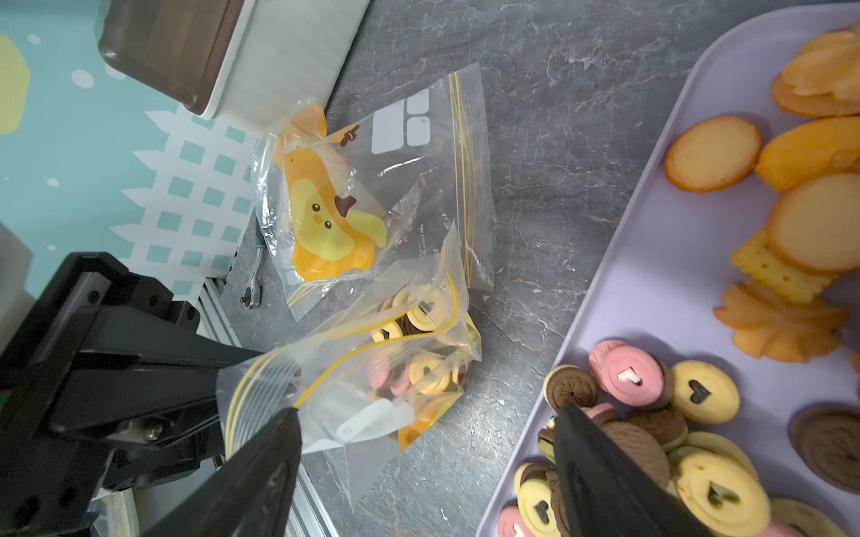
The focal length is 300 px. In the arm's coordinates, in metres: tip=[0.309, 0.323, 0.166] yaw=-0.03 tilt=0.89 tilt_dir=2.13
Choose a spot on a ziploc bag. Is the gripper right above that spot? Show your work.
Ziploc bag: at (365, 194)
Spot straight below the gripper: (546, 380)
Offset right in the image: about -0.127 m
Offset up in the image: about 0.144 m
Image right, in the arm's axes = (cos(yaw), sin(yaw)) = (cos(-0.03), sin(-0.03)) = (1.000, -0.030)
Image up, in the arm's axes = (-sin(yaw), cos(yaw)) = (0.030, 1.000)
Move = offset right * image right + offset up * image up = -0.127 * (1.000, -0.030) + 0.144 * (0.030, 1.000) = (-0.123, 0.148) m
New position = tip + move = (0.309, 0.323) + (-0.123, 0.148) = (0.186, 0.471) m
Distance to move = sqrt((-0.123)^2 + 0.148^2) = 0.192 m
Lined up (within 0.02 m)? 0.192 >= 0.02, so no
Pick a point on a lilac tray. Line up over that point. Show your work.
Lilac tray: at (664, 276)
Spot straight below the gripper: (546, 380)
Offset right in the image: about 0.076 m
Offset up in the image: about 0.062 m
Image right, in the arm's axes = (cos(yaw), sin(yaw)) = (cos(-0.03), sin(-0.03)) = (1.000, -0.030)
Image up, in the arm's axes = (-sin(yaw), cos(yaw)) = (0.030, 1.000)
Move = offset right * image right + offset up * image up = 0.076 * (1.000, -0.030) + 0.062 * (0.030, 1.000) = (0.078, 0.060) m
New position = tip + move = (0.309, 0.323) + (0.078, 0.060) = (0.387, 0.383) m
Distance to move = sqrt(0.078^2 + 0.060^2) = 0.098 m
Lined up to begin with (within 0.02 m)? 0.098 >= 0.02, so no
